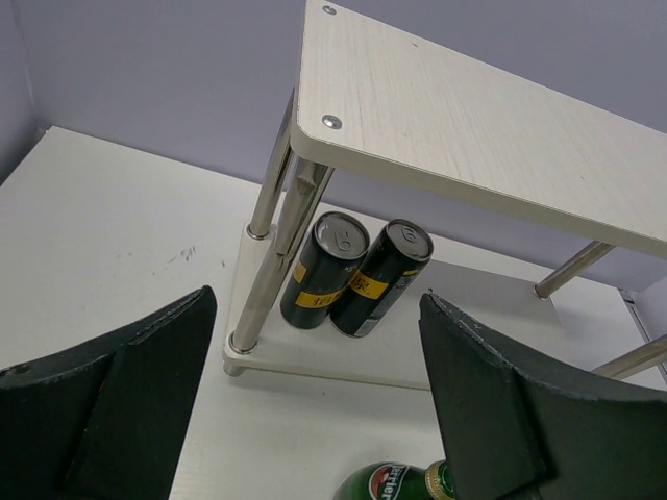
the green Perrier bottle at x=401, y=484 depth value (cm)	33.5
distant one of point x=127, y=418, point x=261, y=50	point x=261, y=50
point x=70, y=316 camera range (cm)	45.2
